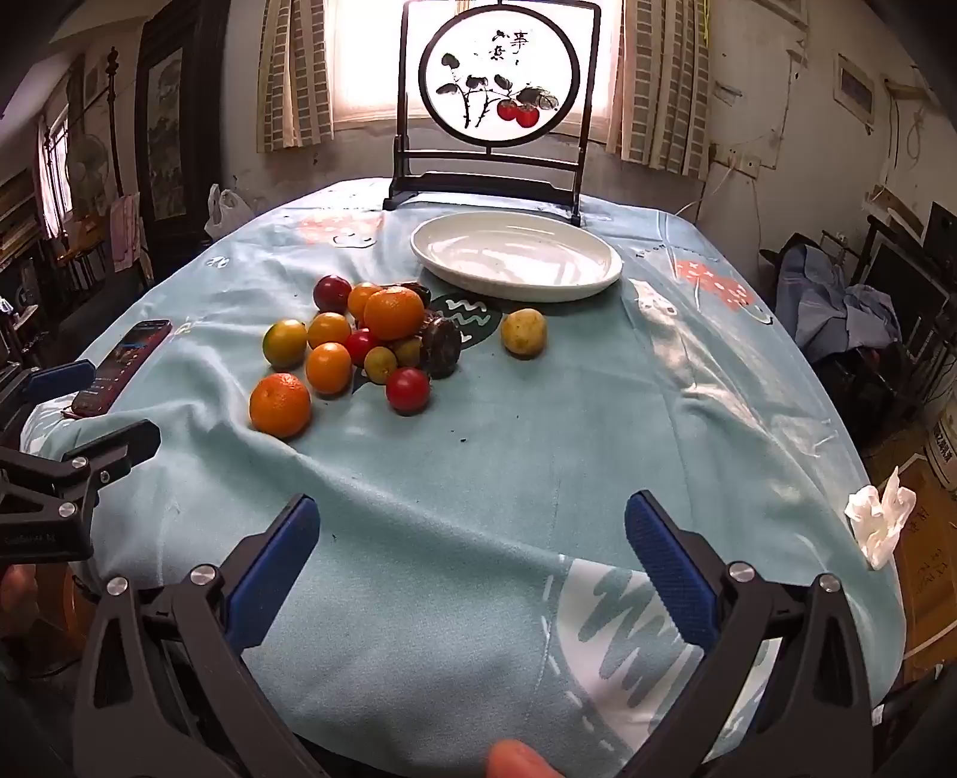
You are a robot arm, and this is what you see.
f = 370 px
What gripper opening do I need for the yellow fruit? Report lengths in cm.
=> 3.9 centimeters
Which would the camera see as farther away: the light-blue tablecloth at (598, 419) or the yellow fruit?
=> the yellow fruit
